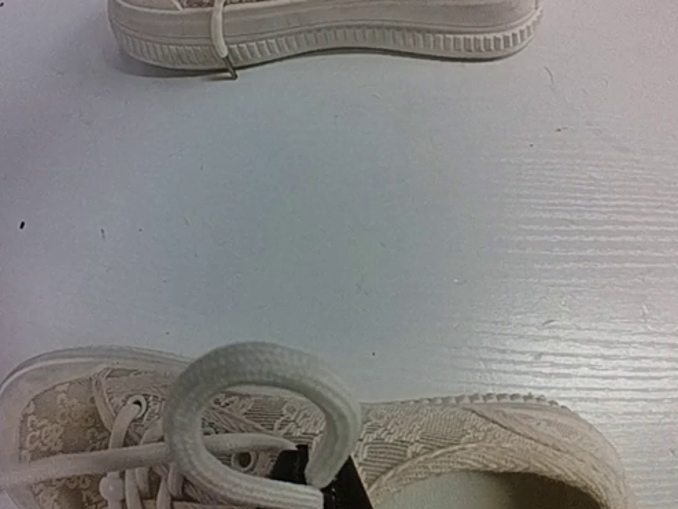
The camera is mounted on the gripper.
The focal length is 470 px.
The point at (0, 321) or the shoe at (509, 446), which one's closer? The shoe at (509, 446).
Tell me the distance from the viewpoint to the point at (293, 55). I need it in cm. 24 centimetres.
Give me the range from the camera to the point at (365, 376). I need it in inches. 7 inches.
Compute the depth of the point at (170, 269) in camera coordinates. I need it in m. 0.21 metres.
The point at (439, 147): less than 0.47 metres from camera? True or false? True.
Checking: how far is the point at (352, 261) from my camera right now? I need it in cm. 20 centimetres.
